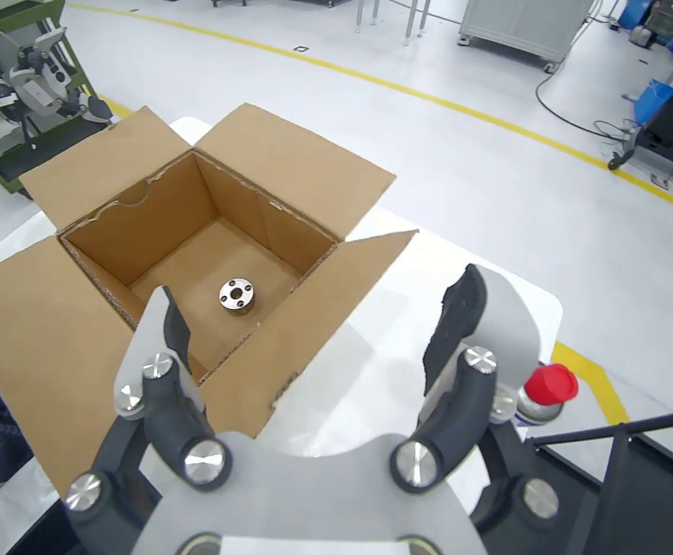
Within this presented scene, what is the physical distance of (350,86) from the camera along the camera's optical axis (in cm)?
214.1

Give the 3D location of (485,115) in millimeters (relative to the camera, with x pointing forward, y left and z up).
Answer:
(1979, -1088, 1188)

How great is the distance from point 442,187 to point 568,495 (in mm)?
1406

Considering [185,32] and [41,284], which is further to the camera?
[185,32]

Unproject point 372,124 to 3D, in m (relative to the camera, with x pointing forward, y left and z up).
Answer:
(1.877, -0.242, 1.059)

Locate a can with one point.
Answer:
[550, 386]

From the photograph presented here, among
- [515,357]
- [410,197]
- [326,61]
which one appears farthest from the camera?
[326,61]

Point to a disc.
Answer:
(236, 297)

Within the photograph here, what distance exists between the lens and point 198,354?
421mm

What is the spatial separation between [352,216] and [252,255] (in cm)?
24.5

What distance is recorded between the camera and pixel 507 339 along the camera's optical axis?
8.2 centimetres

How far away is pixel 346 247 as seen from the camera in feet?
1.031

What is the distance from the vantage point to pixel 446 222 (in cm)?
144.3

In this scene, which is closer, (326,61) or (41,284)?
(41,284)

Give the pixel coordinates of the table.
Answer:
(379,371)

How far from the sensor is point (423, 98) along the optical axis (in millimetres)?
2083

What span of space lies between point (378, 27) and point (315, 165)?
3609 millimetres

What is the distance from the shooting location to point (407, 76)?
2.260 metres

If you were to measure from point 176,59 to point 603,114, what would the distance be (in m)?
3.708

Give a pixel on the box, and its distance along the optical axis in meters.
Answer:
(286, 208), 0.376 meters

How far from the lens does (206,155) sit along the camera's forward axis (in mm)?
419
